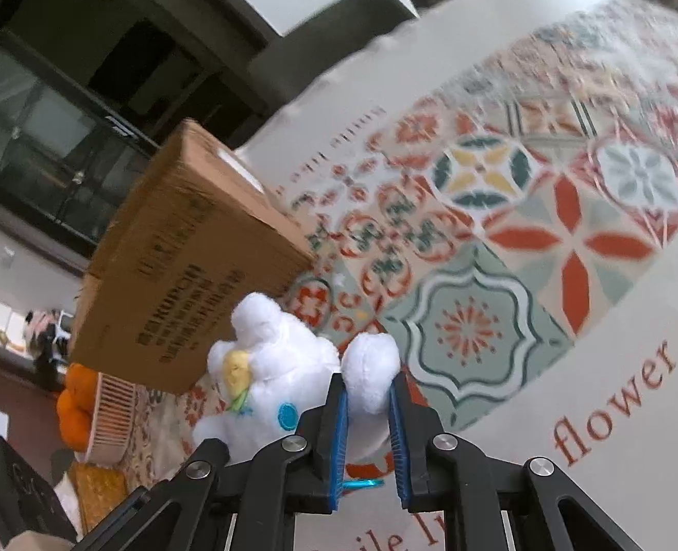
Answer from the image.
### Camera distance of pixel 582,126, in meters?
0.190 meters

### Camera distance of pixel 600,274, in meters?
0.146 meters

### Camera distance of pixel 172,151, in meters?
0.294 meters

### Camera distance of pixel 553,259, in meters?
0.169 meters

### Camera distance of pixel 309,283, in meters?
0.285 meters

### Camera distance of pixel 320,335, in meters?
0.252 meters

